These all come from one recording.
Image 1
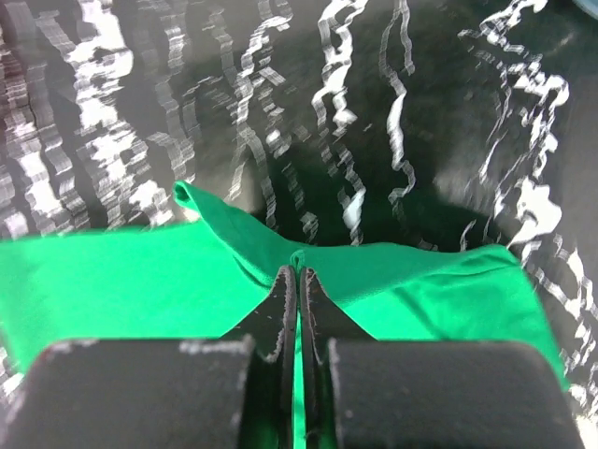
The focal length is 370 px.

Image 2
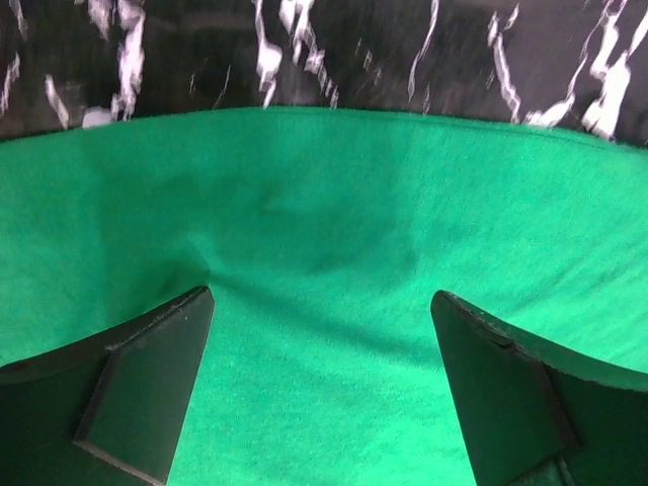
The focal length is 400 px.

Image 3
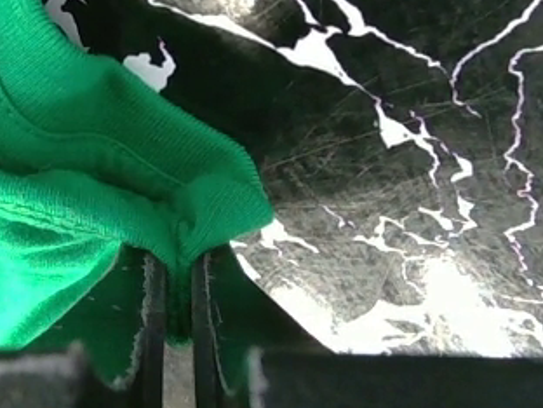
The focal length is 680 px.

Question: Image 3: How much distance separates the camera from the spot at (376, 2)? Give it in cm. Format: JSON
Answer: {"estimate_cm": 10.9}

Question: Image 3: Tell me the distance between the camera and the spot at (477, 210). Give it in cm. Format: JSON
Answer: {"estimate_cm": 13.2}

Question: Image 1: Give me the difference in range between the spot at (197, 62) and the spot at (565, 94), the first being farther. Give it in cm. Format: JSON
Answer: {"estimate_cm": 6.1}

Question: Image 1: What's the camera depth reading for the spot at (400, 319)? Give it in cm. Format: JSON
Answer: {"estimate_cm": 29.0}

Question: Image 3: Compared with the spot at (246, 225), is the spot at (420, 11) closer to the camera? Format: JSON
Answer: {"estimate": true}

